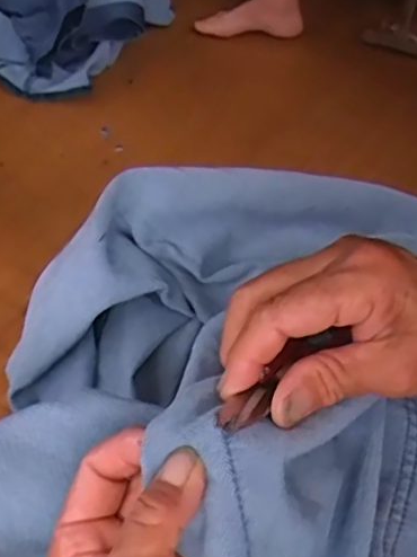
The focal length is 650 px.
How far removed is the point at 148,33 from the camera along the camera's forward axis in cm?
123.6

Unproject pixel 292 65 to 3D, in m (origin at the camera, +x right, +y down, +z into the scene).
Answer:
(0.151, -0.380, 1.165)

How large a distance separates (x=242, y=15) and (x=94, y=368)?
3.412ft

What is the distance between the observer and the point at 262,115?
1227 millimetres

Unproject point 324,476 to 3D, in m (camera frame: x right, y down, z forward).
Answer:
(0.049, 0.084, 0.270)

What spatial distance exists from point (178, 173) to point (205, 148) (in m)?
0.902

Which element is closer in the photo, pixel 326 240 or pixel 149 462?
pixel 149 462

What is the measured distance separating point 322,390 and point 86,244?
15.6cm

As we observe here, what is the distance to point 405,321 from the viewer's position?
0.789 feet

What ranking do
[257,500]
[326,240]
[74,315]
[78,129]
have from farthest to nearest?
[78,129] → [326,240] → [74,315] → [257,500]

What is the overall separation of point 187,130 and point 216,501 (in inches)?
41.85

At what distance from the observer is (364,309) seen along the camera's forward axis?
238 millimetres

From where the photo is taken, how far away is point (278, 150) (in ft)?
4.111

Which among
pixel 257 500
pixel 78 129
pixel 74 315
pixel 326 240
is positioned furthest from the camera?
pixel 78 129

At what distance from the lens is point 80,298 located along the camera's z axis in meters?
0.342

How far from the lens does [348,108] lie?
1.186 meters

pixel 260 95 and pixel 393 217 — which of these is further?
pixel 260 95

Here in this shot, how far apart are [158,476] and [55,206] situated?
89.8cm

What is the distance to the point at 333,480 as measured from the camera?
0.889ft

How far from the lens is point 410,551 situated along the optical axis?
0.950 ft

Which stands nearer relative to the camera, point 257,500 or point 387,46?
point 257,500

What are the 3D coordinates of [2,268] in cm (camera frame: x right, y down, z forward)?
(-32.2, -1.4, 102.9)

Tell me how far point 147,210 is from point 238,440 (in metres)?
0.158
